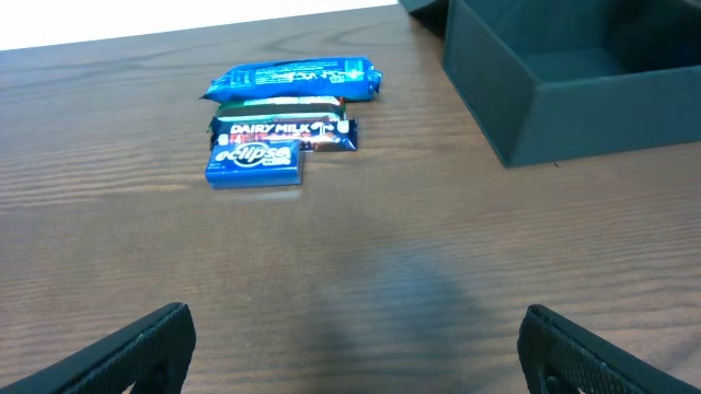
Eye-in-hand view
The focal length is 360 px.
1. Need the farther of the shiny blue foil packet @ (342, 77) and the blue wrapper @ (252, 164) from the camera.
The shiny blue foil packet.
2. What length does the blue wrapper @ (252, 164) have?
Around 3.2 inches.
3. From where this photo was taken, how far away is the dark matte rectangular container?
Around 15.4 inches.
